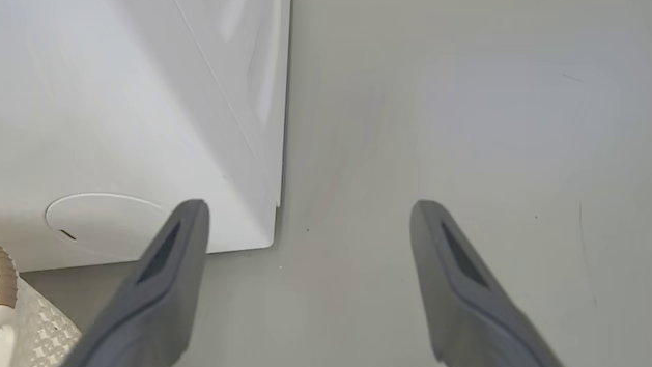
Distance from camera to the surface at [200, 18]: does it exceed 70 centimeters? No.
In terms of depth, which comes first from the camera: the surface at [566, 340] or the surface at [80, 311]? The surface at [566, 340].
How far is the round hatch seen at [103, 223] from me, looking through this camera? 38.2 centimeters.
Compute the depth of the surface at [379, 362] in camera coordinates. 38.1 centimeters.
